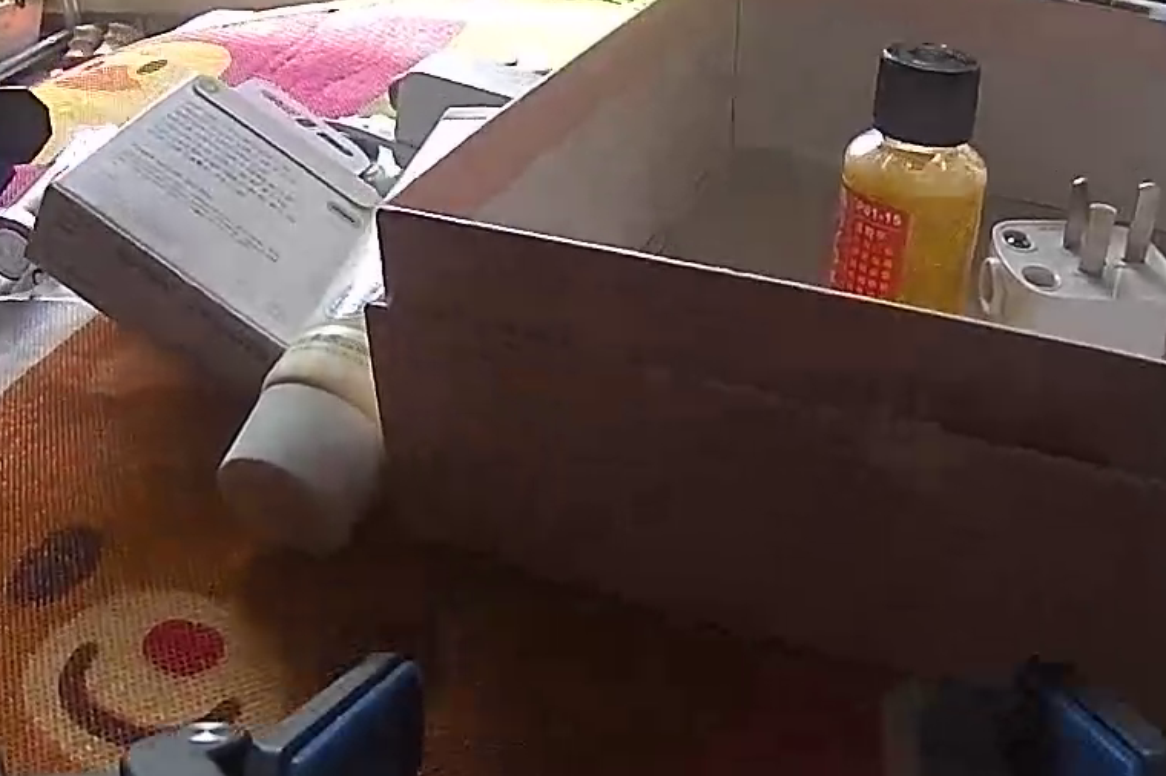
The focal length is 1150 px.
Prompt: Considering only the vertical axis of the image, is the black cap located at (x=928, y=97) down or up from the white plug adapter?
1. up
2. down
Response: 1

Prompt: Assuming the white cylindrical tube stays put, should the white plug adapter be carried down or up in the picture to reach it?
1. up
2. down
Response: 2

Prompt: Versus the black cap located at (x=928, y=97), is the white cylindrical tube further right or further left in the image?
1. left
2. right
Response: 1

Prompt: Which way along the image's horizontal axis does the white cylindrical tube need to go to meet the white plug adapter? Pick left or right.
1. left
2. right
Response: 2

